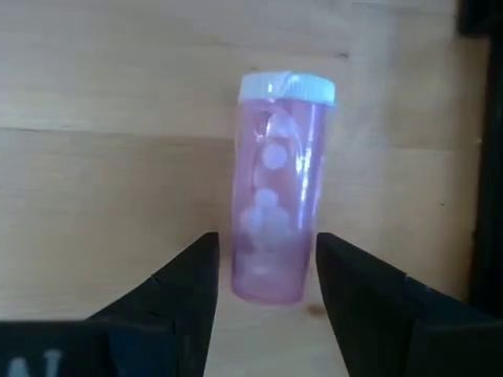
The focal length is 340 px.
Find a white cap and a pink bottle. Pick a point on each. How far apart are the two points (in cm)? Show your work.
White cap: at (265, 85), depth ≈ 8.8 cm
Pink bottle: at (286, 98), depth ≈ 8.8 cm
Gap in the image plane ≈ 0.7 cm
Depth gap = 8.8 - 8.8 = 0.0 cm
Straight-line distance = √(gap in the image plane² + depth gap²) = √(0.7² + 0.0²) = 0.7 cm
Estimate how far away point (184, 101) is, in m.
0.102
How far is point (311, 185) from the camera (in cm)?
9.5
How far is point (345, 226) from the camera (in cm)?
11.1
